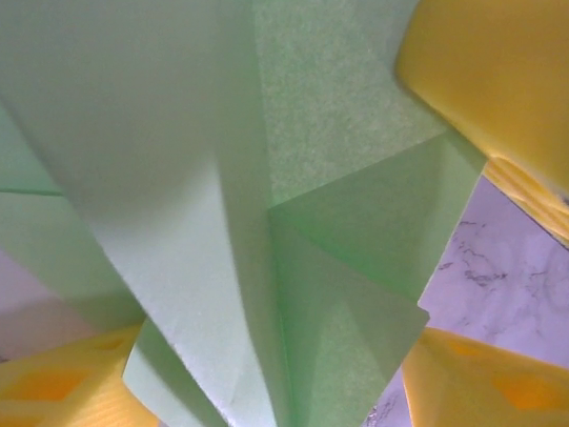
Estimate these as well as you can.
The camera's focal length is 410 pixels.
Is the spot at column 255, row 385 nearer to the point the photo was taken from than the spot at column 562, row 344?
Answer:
Yes
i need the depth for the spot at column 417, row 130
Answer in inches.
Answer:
Somewhere near 3.0 inches.
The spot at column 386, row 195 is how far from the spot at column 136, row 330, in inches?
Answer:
2.3 inches
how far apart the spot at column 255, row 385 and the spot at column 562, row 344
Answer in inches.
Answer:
Close to 8.0 inches.
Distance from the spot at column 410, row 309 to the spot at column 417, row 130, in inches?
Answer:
It's about 1.3 inches.
